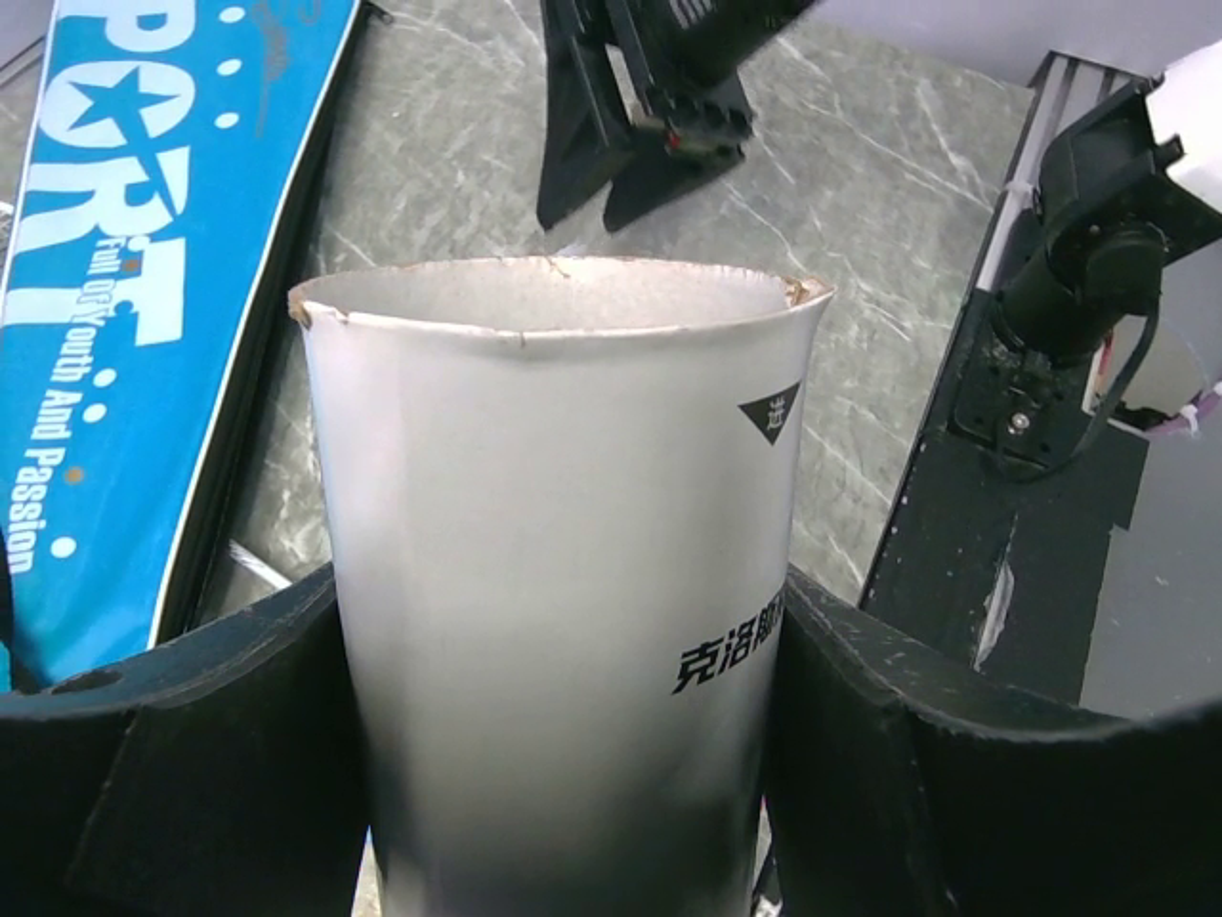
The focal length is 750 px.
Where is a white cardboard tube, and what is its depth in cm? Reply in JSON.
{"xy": [558, 438], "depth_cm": 7.1}
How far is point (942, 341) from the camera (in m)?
0.482
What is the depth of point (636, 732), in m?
0.084
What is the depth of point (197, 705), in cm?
6.9
